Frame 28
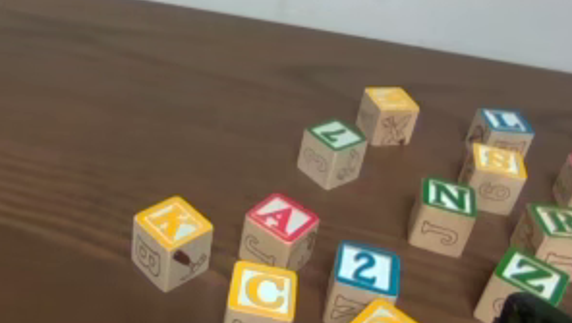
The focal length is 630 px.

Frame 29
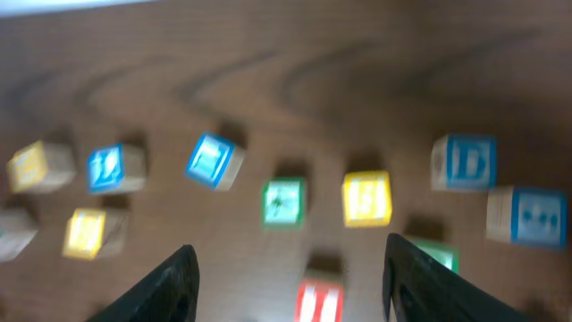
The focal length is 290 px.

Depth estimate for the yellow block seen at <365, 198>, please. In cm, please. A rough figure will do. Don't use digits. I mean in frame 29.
twenty centimetres

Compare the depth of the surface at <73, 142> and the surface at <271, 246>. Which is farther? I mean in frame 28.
the surface at <73, 142>

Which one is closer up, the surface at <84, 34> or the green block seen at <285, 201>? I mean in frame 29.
the green block seen at <285, 201>

